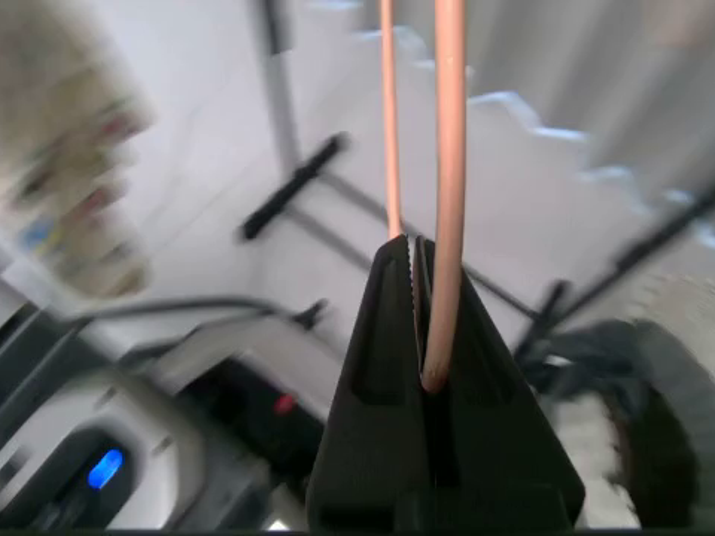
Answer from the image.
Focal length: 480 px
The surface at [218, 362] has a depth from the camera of 86.2 cm.
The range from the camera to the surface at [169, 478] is 35.6 cm.
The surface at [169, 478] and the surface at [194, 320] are 81.8 cm apart.
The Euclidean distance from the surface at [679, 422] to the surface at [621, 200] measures 64.6 cm.
